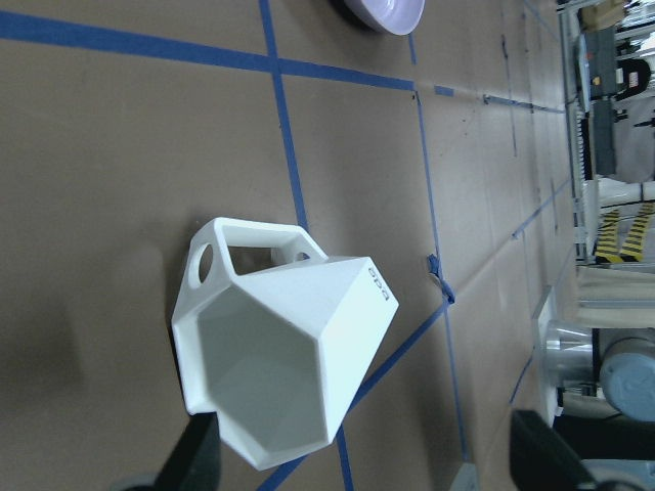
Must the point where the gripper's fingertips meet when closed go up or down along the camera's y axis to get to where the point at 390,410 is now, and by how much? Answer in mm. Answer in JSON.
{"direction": "down", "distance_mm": 84}

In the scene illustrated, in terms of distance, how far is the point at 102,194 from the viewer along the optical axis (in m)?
0.175

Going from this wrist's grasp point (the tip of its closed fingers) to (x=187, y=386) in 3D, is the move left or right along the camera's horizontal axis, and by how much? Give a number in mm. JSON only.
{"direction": "left", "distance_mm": 73}

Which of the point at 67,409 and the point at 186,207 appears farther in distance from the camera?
the point at 186,207

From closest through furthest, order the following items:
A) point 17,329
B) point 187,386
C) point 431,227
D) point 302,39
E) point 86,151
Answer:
point 17,329 → point 86,151 → point 187,386 → point 302,39 → point 431,227

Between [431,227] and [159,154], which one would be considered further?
[431,227]

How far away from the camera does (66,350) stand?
0.159 metres

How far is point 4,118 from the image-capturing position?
147 millimetres

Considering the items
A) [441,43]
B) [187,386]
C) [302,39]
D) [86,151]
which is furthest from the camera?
[441,43]

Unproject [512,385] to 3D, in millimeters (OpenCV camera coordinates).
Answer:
(331, 258, 868)

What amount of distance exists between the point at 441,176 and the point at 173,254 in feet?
1.493

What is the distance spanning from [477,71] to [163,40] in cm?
71.5

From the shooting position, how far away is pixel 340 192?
0.346m

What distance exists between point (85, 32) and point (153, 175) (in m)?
0.057

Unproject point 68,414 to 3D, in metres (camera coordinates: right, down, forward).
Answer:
(-0.088, 0.057, 0.158)

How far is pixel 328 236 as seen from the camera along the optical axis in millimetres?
326

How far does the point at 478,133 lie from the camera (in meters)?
0.791

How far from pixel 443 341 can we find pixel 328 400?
40.3 cm

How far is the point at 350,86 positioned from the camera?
1.229 ft

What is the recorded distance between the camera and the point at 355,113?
379mm

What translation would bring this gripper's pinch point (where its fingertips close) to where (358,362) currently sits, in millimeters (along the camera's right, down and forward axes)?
(0, -7, 45)

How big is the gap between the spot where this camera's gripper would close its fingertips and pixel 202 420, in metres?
0.055

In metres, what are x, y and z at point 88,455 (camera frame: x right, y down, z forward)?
(-0.084, 0.073, 0.163)

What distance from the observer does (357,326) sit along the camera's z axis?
0.688ft

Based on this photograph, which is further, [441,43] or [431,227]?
[441,43]

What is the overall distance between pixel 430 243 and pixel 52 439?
0.438 metres

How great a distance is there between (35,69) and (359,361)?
0.164m
